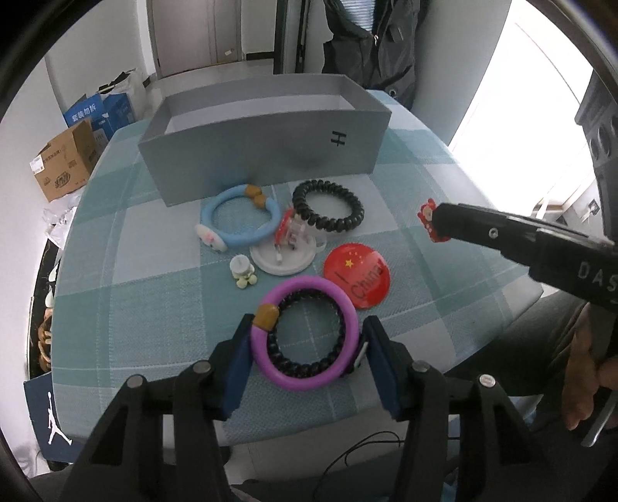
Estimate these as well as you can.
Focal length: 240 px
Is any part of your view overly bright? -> Yes, the area on the right beyond the table is washed out by bright light.
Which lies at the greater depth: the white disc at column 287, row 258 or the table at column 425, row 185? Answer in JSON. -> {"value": "table"}
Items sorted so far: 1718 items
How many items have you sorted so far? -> I have sorted 1718 items so far.
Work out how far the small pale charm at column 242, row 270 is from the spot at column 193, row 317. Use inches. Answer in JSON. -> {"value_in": 1.6}
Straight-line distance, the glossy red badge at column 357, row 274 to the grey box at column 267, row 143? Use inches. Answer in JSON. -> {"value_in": 4.2}
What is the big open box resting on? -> The big open box is resting on the table covered with a checked cloth.
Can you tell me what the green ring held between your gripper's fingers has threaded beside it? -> The ring between my fingers is purple, not green, and there is a black coiled band with it.
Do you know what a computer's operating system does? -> An operating system manages a computer's hardware and lets other programs run on it.
